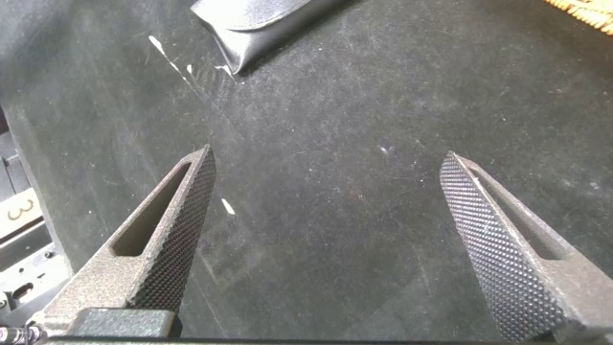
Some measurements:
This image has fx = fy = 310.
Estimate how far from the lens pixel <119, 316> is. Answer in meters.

Approximately 0.070 meters

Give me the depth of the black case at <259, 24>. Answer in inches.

Approximately 10.1 inches

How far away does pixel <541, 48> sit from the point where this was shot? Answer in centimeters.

Approximately 19.9 centimeters

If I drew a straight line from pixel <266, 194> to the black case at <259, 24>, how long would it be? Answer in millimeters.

Approximately 140 millimeters

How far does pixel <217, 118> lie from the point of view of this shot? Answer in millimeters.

Approximately 287 millimeters

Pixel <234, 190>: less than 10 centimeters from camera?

Nope

